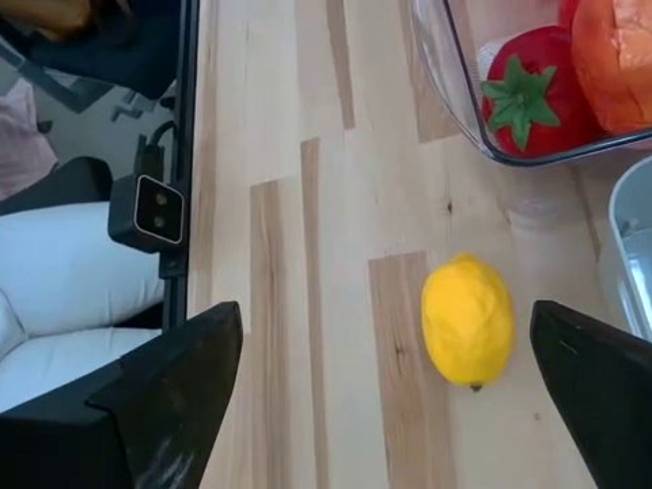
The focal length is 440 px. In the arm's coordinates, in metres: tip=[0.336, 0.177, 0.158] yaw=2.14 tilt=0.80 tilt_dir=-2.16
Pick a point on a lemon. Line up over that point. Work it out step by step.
Lemon: at (466, 322)
Going straight down, the gripper lands at: (461, 368)
Gap right in the image: about 0.005 m
Gap up in the image: about 0.021 m
Image right, in the arm's axes = (cos(yaw), sin(yaw)) = (cos(2.14), sin(2.14)) = (-0.539, 0.842)
Image up, in the arm's axes = (-sin(yaw), cos(yaw)) = (-0.842, -0.539)
Move = gap right * image right + gap up * image up = 0.005 * (-0.539, 0.842) + 0.021 * (-0.842, -0.539) = (-0.020, -0.007) m
New position = tip + move = (0.336, 0.177) + (-0.020, -0.007) = (0.316, 0.170) m
Distance to move = sqrt((-0.020)^2 + (-0.007)^2) = 0.021 m
Lined up to begin with (within 0.02 m)? 0.021 >= 0.02, so no
